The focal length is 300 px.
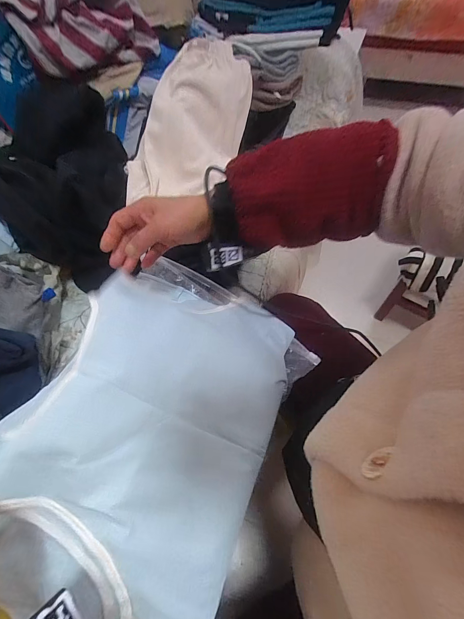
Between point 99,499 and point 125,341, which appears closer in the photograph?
point 99,499

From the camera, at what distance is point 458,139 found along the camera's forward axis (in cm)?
24.5

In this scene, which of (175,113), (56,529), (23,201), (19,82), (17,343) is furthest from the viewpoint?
(19,82)

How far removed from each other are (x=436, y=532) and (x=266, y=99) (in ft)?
2.89

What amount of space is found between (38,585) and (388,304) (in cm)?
103.1

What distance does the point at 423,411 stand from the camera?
158 mm

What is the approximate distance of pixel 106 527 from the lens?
0.830 ft

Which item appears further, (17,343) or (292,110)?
(292,110)

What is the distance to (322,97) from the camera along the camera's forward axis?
3.189 feet

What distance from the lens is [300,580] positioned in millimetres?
375

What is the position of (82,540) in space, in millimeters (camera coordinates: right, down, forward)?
(-128, 197, 249)

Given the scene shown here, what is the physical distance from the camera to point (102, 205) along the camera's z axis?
532 millimetres

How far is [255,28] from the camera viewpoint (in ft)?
2.96

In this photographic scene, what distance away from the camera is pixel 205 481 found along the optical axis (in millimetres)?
294

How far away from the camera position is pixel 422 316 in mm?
953

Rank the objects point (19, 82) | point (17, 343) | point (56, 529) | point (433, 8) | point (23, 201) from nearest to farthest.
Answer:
1. point (56, 529)
2. point (17, 343)
3. point (23, 201)
4. point (19, 82)
5. point (433, 8)

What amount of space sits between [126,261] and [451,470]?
34.2 centimetres

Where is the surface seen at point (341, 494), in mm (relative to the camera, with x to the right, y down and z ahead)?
(69, 118, 197)

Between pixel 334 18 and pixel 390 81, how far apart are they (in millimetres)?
955

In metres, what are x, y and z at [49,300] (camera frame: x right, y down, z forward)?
(-0.327, -0.016, 0.521)

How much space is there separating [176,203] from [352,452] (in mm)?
290

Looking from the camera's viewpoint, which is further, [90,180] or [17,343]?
[90,180]

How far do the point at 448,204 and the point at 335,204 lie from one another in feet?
0.30
